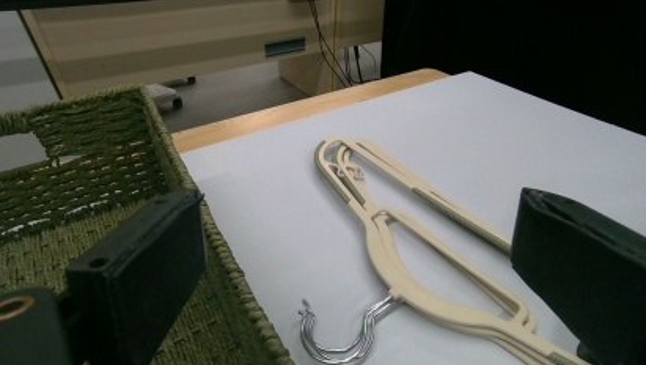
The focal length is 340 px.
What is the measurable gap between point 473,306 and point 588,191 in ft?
0.79

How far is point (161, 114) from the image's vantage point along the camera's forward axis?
179.0 cm

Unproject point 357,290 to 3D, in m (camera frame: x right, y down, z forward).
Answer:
(0.029, 0.090, 0.285)

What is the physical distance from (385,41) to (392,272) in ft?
4.75

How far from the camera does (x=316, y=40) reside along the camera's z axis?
165.3cm

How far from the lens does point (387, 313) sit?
0.27 m

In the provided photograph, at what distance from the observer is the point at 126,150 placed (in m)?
0.33

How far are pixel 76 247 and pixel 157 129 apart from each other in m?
0.14

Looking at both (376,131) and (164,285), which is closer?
(164,285)

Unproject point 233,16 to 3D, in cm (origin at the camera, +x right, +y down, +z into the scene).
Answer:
(-36.5, -67.7, 138.6)

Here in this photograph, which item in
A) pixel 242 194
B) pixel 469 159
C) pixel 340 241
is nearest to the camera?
pixel 340 241

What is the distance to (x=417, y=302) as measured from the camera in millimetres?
272

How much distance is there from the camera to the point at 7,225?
0.30 meters

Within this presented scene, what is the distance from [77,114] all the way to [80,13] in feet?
3.71

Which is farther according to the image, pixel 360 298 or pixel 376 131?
pixel 376 131

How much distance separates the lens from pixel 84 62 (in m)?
1.19

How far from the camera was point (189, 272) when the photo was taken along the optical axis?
0.08 m

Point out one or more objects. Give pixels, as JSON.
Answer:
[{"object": "hangers", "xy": [382, 230]}]
